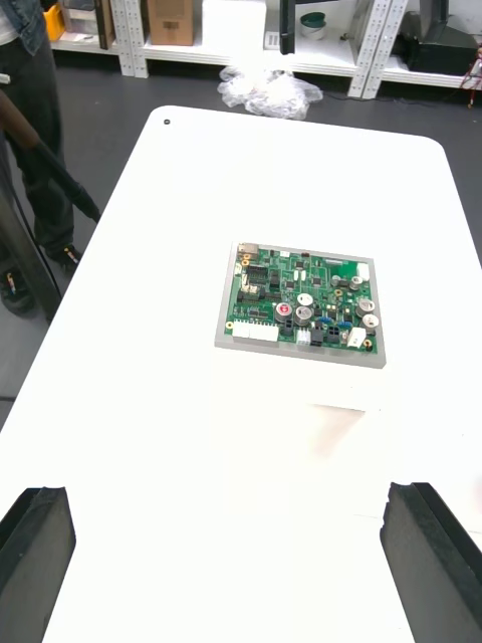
### What's the camera depth reading for point (x=369, y=98)?
A. 504 centimeters B. 138 centimeters C. 263 centimeters D. 72 centimeters
C. 263 centimeters

### How far is it from point (x=72, y=148) over to point (x=250, y=632)?
A. 224 centimeters B. 126 centimeters C. 71 centimeters
A. 224 centimeters

### Tell me the distance from the camera to point (x=250, y=632).
A. 41 centimeters B. 21 centimeters
A. 41 centimeters

### Estimate, in the real 3D scene, the distance from point (x=72, y=429) to point (x=221, y=575).
A. 26 centimeters B. 47 centimeters
A. 26 centimeters

### Say which is more distant from the camera: point (x=428, y=480) or point (x=40, y=532).
A. point (x=428, y=480) B. point (x=40, y=532)
A. point (x=428, y=480)

### If you stretched a string from point (x=369, y=98) straight to point (x=40, y=532), how long would it be?
A. 312 centimeters B. 450 centimeters
A. 312 centimeters

